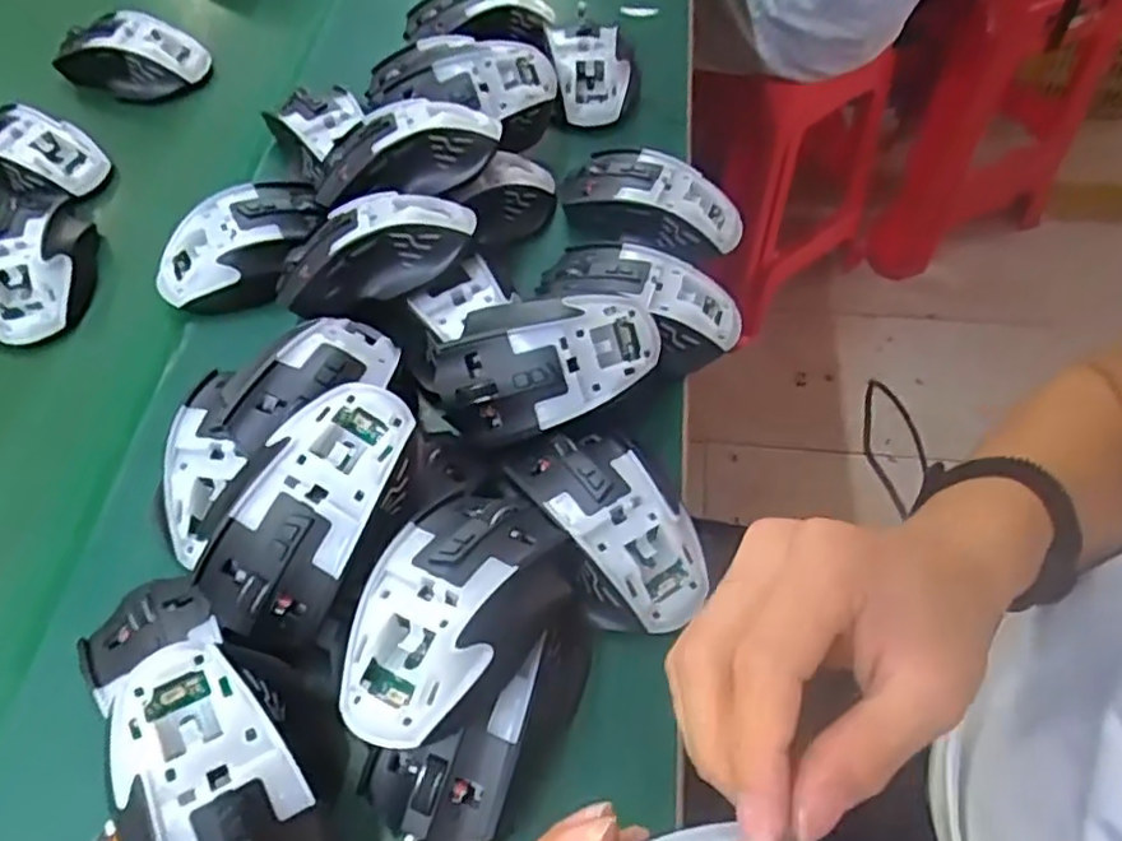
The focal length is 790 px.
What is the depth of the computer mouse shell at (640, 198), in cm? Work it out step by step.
Endpoints: (561, 183), (743, 227)
Physical size ≈ 11.7 cm
Apparent size = √((743 - 561)² + (227 - 183)²) = 187 px
Distance from the camera = focal length × physical size / apparent size = 790 × 11.7 / 187 = 49.4 cm
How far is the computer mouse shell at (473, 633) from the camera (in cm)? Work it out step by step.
Endpoints: (531, 503), (353, 734)
Physical size ≈ 12.0 cm
Apparent size = √((531 - 353)² + (734 - 503)²) = 292 px
Distance from the camera = focal length × physical size / apparent size = 790 × 12.0 / 292 = 32.5 cm
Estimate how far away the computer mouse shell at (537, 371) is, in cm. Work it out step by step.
Endpoints: (431, 397), (655, 321)
Physical size ≈ 12.1 cm
Apparent size = √((655 - 431)² + (397 - 321)²) = 237 px
Distance from the camera = focal length × physical size / apparent size = 790 × 12.1 / 237 = 40.3 cm
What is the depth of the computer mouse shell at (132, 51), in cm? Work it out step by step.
Endpoints: (66, 33), (205, 82)
Physical size ≈ 11.7 cm
Apparent size = √((205 - 66)² + (82 - 33)²) = 147 px
Distance from the camera = focal length × physical size / apparent size = 790 × 11.7 / 147 = 62.9 cm
